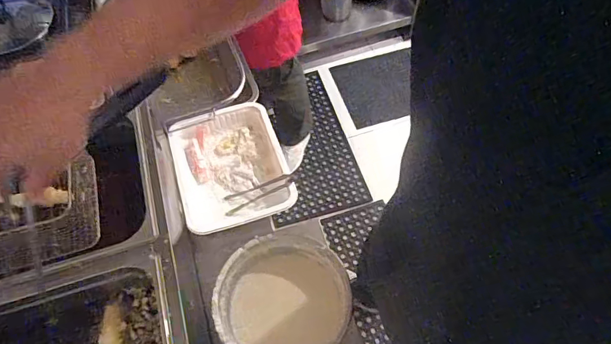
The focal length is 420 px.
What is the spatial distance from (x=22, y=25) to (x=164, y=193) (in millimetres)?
701

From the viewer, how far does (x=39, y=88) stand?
72.2 centimetres

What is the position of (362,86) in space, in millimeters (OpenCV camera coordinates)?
(304, -462, 2276)

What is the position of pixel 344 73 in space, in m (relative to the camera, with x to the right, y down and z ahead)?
(0.208, -0.523, 2.254)

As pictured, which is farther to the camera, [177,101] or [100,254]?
[177,101]

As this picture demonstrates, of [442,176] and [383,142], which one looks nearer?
[442,176]

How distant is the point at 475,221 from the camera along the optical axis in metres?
0.431

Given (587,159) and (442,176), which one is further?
(442,176)

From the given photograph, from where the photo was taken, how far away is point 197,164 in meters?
0.848

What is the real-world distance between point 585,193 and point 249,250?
44.5 centimetres

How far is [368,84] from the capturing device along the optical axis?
2.281 m

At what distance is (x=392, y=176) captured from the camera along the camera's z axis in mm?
1944

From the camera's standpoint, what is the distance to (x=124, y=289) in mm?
612

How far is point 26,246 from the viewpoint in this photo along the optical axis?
591 mm

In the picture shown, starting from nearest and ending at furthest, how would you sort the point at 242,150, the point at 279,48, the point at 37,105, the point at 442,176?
the point at 442,176 → the point at 37,105 → the point at 242,150 → the point at 279,48

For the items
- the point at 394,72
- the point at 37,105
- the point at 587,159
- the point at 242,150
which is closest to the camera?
the point at 587,159

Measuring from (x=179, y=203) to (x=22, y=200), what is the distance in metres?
0.228

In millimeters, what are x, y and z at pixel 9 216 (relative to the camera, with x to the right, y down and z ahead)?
(-431, 64, 617)

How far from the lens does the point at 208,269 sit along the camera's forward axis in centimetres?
78.0

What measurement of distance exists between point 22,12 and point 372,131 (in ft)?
4.617

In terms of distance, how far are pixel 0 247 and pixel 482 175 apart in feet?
2.087

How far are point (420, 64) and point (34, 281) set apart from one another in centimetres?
55.0

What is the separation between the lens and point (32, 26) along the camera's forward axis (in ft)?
3.560
